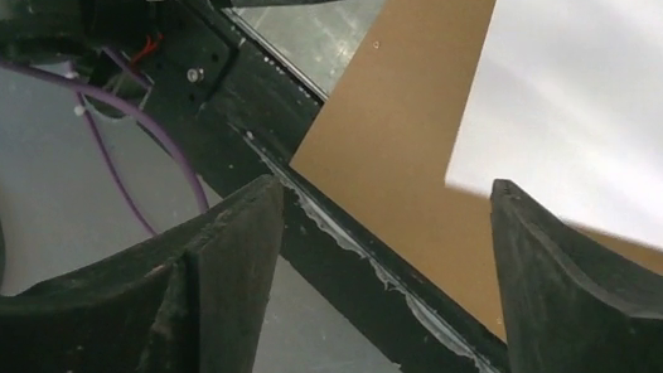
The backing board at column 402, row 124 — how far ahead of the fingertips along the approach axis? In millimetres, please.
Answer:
Around 160 millimetres
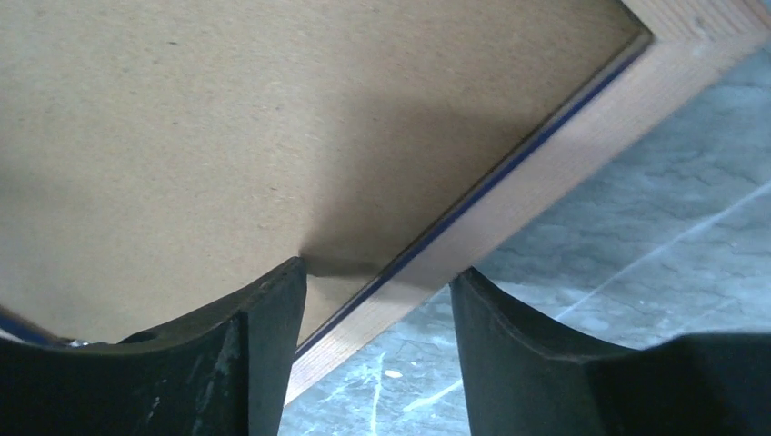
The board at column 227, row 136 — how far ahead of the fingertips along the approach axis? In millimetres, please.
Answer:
Around 23 millimetres
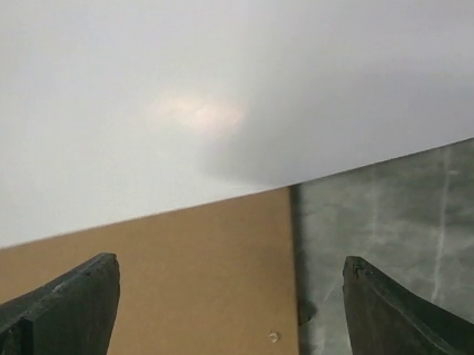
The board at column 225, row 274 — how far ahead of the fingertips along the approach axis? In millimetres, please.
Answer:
Around 26 millimetres
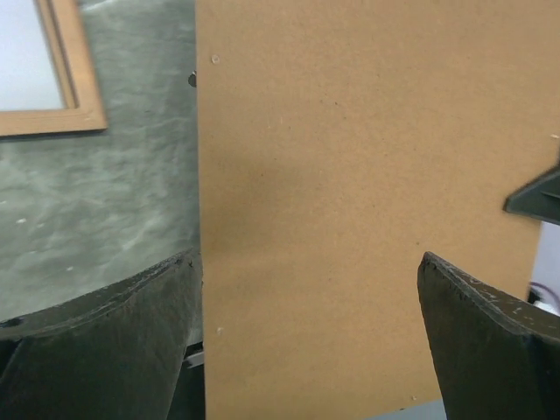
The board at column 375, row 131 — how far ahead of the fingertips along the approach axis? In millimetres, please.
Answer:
Around 130 millimetres
